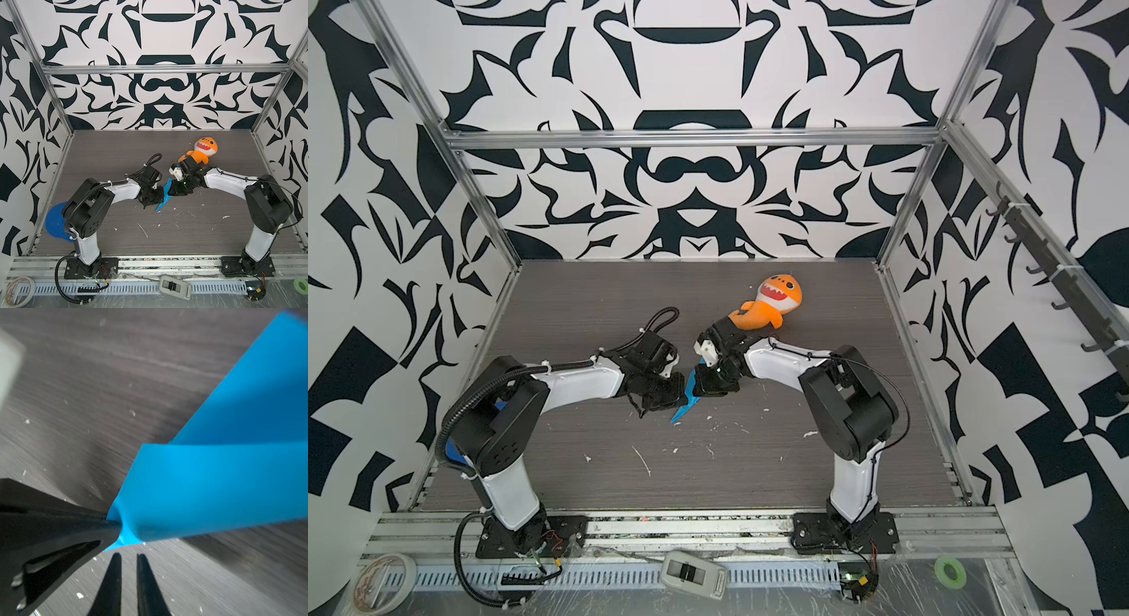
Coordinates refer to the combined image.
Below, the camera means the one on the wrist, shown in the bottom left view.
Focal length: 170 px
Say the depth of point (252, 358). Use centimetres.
7.4 cm.
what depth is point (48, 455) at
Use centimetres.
14.9 cm.
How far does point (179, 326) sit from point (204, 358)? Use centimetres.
1.9 cm.
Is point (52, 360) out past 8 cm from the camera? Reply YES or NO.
YES.
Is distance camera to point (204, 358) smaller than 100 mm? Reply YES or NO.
YES.
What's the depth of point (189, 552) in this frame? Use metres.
0.108 m.
